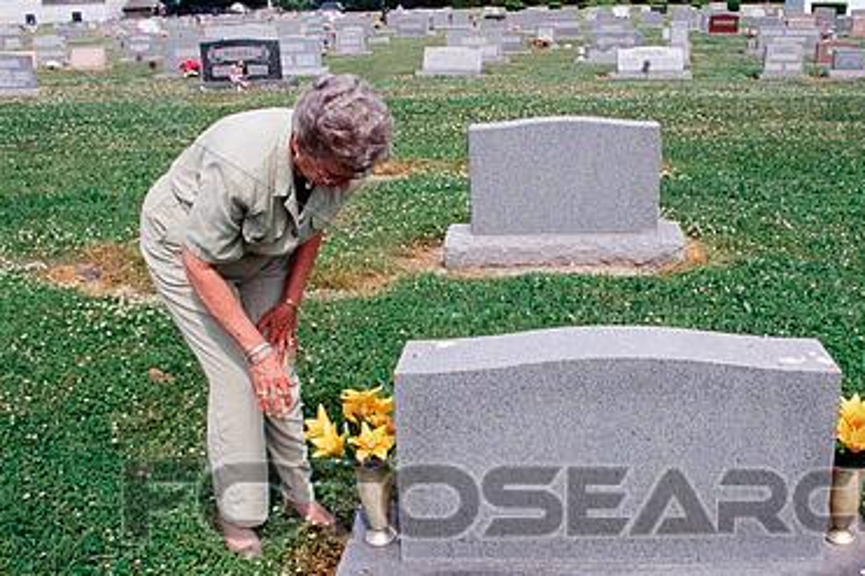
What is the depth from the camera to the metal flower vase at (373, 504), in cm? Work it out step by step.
Edge pixels: (373, 461), (377, 547)
Real size across the line of sight ≈ 33.1 cm
Size in the image = √((377 - 373)² + (547 - 461)²) = 86 px
Focal length ≈ 1050 px
Depth = focal length × real size / size in the image = 1050 × 33.1 / 86 = 404.1 cm
